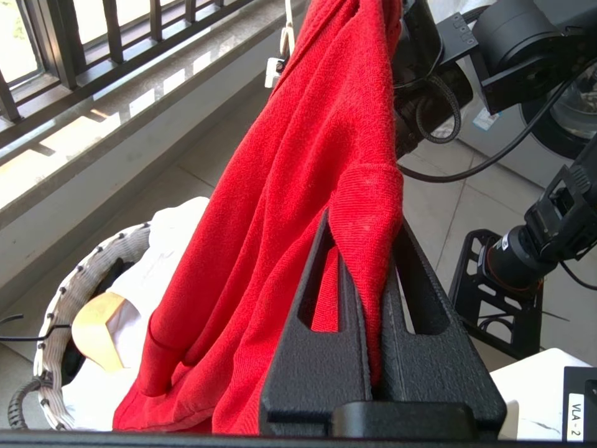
Query: Which object has the greater depth, the point at (165, 58) or the point at (492, 282)?
Result: Between the point at (165, 58) and the point at (492, 282), the one lying at greater depth is the point at (165, 58).
Query: distance between the point at (487, 46) and the point at (61, 122)?
Result: distance from the point at (487, 46) to the point at (61, 122) is roughly 84.6 cm
Query: What distance is the point at (43, 214) from the camera at?
Result: The point at (43, 214) is at a depth of 85.3 cm.
Query: Give the 3D distance separating the point at (453, 28) and the point at (153, 147).
Result: Measured in 3D, the distance from the point at (453, 28) to the point at (153, 147) is 93.1 cm.
Query: Which of these is closer to the viewer: the point at (153, 147) or the point at (453, 28)?
Result: Of the point at (453, 28) and the point at (153, 147), the one nearer the lens is the point at (453, 28).
Query: Tell me the distance from the camera to the point at (61, 122).
Result: The point at (61, 122) sits 86.1 cm from the camera.
